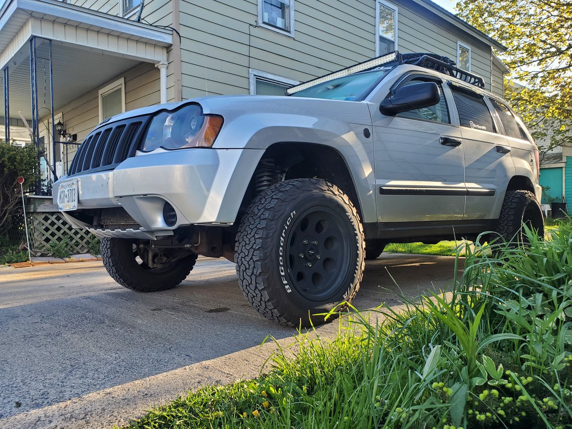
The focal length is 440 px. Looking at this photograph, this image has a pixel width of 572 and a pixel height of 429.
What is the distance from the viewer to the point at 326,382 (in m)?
1.48

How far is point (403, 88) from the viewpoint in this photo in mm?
3119

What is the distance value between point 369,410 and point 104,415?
93cm

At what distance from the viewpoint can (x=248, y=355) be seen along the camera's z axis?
6.82ft

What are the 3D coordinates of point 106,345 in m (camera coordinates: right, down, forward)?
(-0.94, 0.69, 2.29)

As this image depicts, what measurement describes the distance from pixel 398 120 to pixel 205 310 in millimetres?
1998

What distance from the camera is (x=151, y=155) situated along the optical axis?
2459 millimetres

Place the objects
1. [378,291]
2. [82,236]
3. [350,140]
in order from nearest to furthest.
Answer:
[350,140], [378,291], [82,236]

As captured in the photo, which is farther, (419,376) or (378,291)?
(378,291)

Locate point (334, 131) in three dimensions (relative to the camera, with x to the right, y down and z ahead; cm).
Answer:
(31, -53, 278)

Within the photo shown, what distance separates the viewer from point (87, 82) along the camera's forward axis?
9578 mm

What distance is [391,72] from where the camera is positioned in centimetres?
348

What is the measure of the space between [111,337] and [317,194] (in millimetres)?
1416

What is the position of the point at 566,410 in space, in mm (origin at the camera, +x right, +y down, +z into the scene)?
(694, 485, 1078)

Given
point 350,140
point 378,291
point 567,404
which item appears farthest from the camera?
point 378,291

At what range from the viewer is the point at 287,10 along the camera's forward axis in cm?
918

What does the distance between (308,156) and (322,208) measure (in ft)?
1.66

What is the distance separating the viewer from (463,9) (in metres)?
17.7

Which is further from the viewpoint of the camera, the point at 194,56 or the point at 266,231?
the point at 194,56

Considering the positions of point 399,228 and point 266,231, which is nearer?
point 266,231

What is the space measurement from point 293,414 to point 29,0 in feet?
23.5

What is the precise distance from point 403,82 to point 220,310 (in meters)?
2.27

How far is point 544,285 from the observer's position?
1553 millimetres
